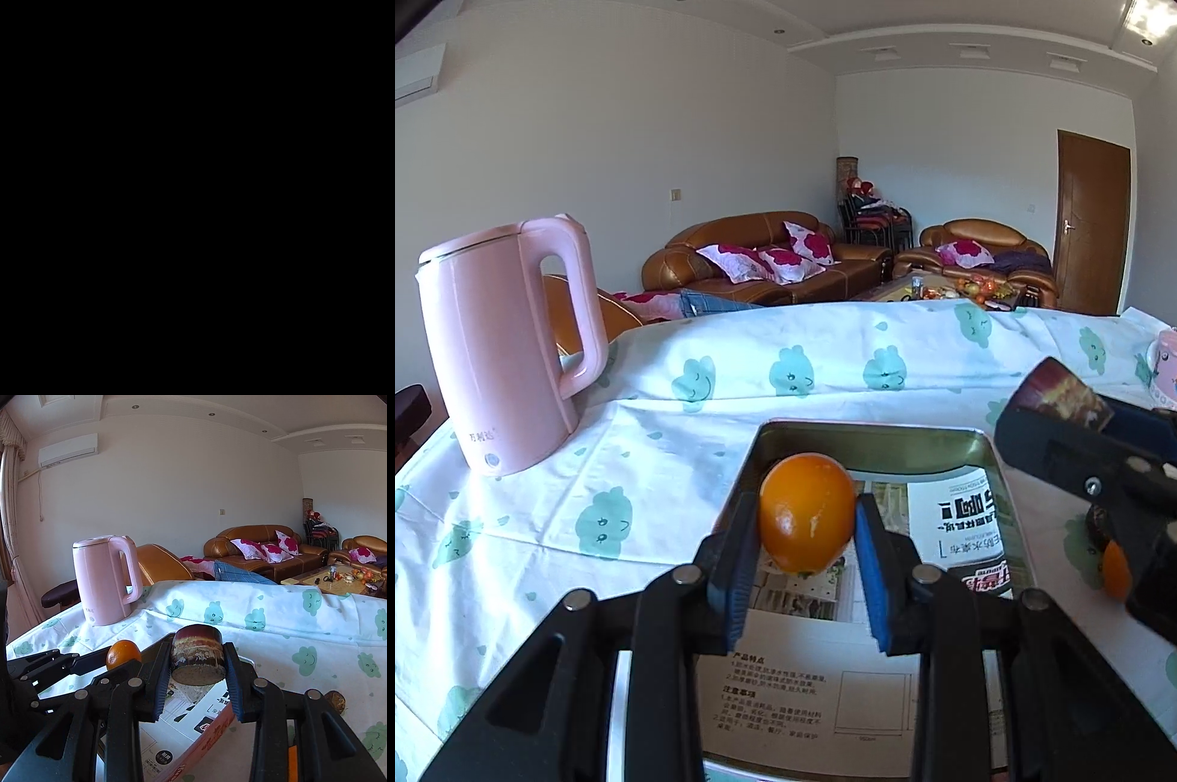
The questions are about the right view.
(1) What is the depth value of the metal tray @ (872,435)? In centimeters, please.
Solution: Roughly 23.2 cm from the viewpoint.
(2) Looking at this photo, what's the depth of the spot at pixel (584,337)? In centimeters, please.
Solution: About 29.4 cm.
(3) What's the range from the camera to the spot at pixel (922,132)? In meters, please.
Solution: It's about 3.207 m away.
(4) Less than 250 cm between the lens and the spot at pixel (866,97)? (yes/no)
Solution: No
